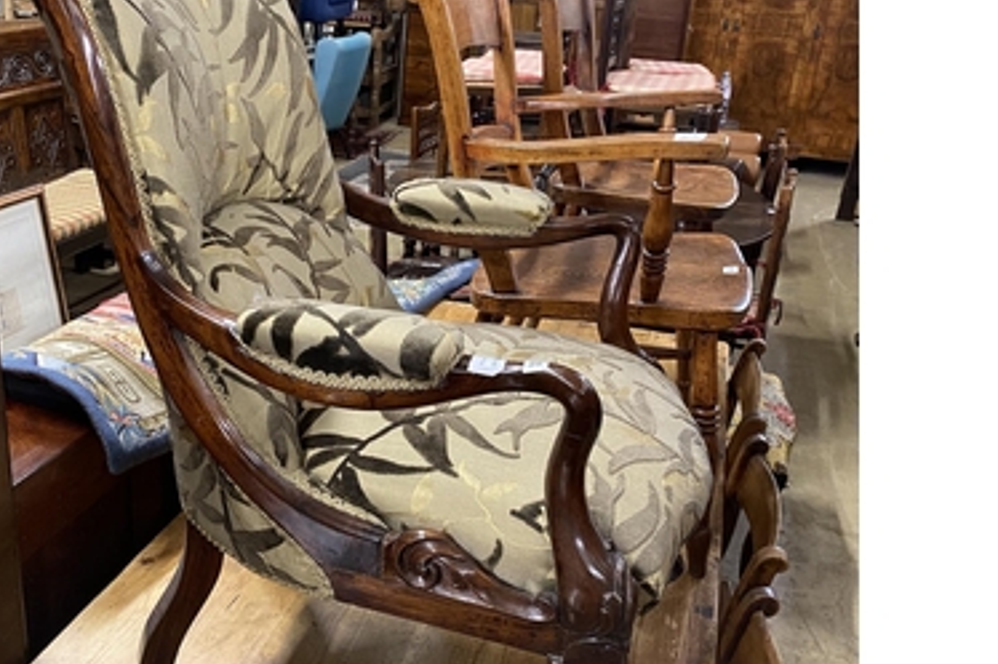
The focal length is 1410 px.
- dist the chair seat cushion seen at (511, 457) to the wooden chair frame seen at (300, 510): 0.24 m
